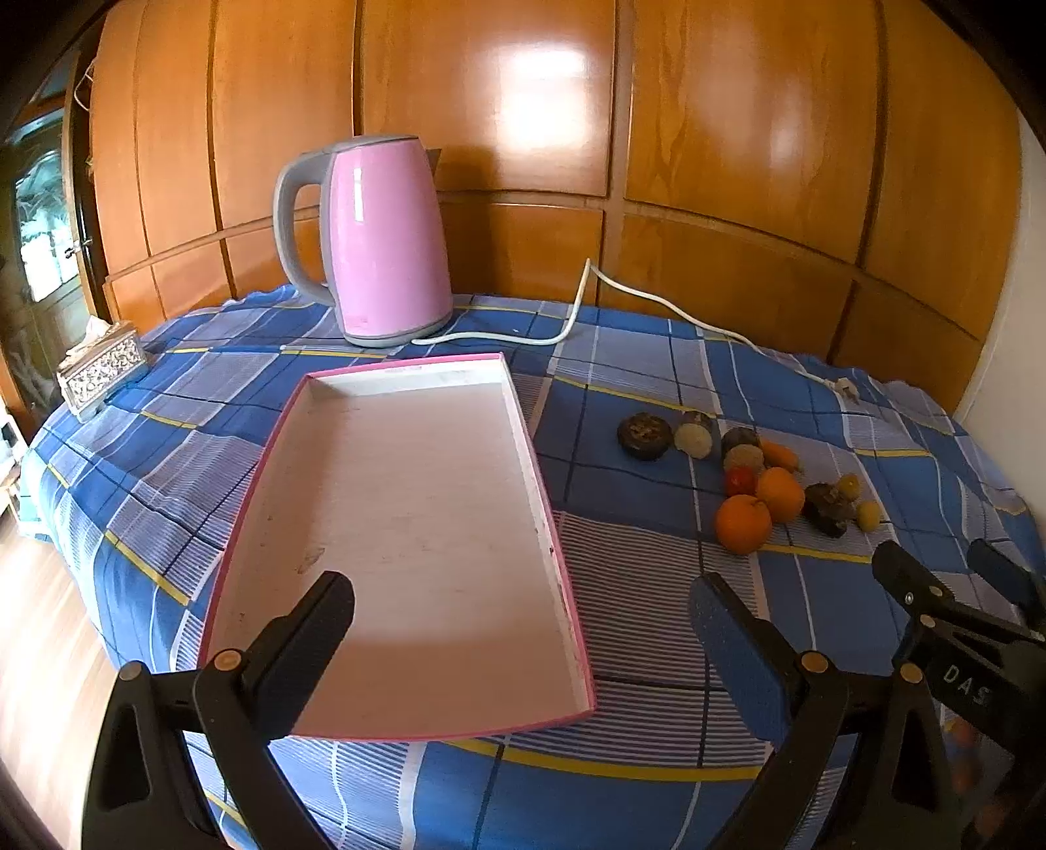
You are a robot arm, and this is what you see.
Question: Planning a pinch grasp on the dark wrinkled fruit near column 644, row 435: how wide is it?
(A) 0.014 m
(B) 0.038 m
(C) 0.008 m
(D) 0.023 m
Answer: (B)

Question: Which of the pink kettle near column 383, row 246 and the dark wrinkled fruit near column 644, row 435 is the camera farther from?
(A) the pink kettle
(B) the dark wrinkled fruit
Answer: (A)

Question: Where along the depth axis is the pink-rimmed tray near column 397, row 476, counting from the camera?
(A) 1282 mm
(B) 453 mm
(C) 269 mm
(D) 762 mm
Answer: (C)

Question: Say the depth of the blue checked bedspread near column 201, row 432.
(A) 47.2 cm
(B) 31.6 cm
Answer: (B)

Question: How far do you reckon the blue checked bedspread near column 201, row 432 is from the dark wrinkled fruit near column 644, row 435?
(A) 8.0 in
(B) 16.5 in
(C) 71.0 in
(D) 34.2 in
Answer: (B)

